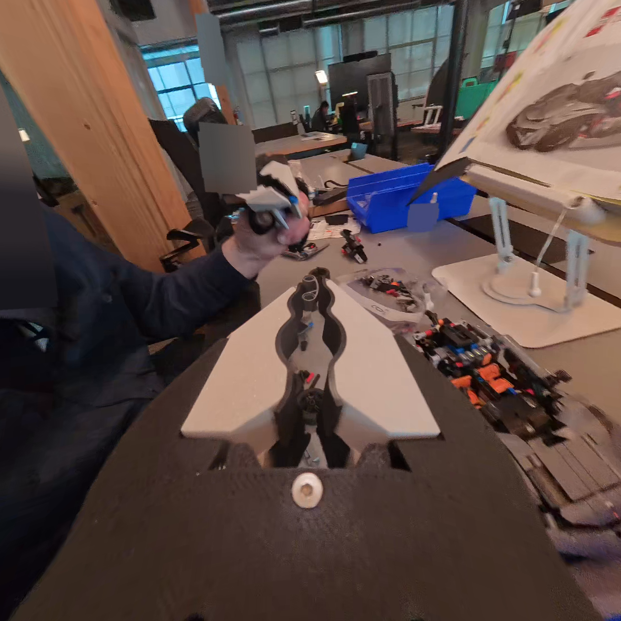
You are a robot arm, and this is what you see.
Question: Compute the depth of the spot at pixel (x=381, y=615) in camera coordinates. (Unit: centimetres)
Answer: 3.7

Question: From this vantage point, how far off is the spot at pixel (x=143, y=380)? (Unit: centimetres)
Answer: 38.1

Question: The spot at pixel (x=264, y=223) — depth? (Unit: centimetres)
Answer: 31.3

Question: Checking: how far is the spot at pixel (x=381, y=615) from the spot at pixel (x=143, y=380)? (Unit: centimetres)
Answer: 43.2

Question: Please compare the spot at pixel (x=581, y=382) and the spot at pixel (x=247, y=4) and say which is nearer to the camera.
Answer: spot at pixel (x=581, y=382)

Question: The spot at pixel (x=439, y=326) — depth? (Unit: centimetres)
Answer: 32.2

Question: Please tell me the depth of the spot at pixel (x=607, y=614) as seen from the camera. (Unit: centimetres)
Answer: 16.7

